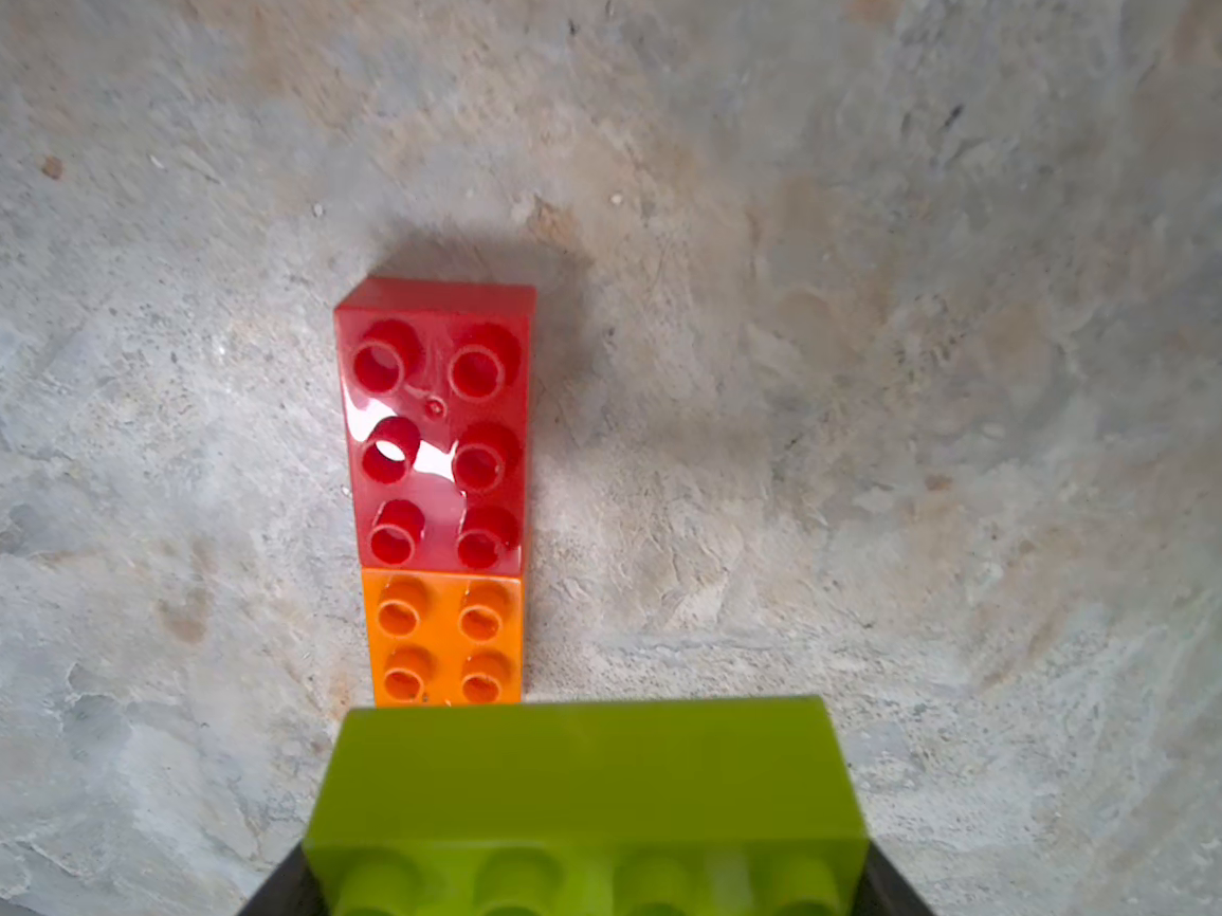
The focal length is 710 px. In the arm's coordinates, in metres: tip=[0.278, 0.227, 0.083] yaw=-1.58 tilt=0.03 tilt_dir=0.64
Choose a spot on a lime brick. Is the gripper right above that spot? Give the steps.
Lime brick: pixel (627, 848)
Where the gripper would land: (576, 866)
Offset right in the picture ≈ 0.006 m
Offset up in the picture ≈ 0.018 m
Picture right, in the arm's axes = (cos(yaw), sin(yaw)) = (cos(-1.58), sin(-1.58)) = (-0.009, -1.000)
Picture up, in the arm's axes = (-sin(yaw), cos(yaw)) = (1.000, -0.009)
Move = offset right × picture right + offset up × picture up = 0.006 × (-0.009, -1.000) + 0.018 × (1.000, -0.009) = (0.018, -0.006) m
Target = tip + move = (0.278, 0.227) + (0.018, -0.006) = (0.296, 0.221) m
Length of the move = √(0.018² + (-0.006)²) = 0.019 m
Lined up (within 0.02 m)? 0.019 < 0.02, so yes
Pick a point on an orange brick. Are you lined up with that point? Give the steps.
Orange brick: pixel (444, 623)
Where the gripper would land: (576, 866)
Offset right in the picture ≈ -0.028 m
Offset up in the picture ≈ -0.002 m
Picture right, in the arm's axes = (cos(yaw), sin(yaw)) = (cos(-1.58), sin(-1.58)) = (-0.009, -1.000)
Picture up, in the arm's axes = (-sin(yaw), cos(yaw)) = (1.000, -0.009)
Move = offset right × picture right + offset up × picture up = -0.028 × (-0.009, -1.000) + (-0.002) × (1.000, -0.009) = (-0.002, 0.028) m
Target = tip + move = (0.278, 0.227) + (-0.002, 0.028) = (0.276, 0.255) m
Length of the move = √((-0.002)² + 0.028²) = 0.028 m
Lined up (within 0.02 m)? 0.028 ≥ 0.02, so no
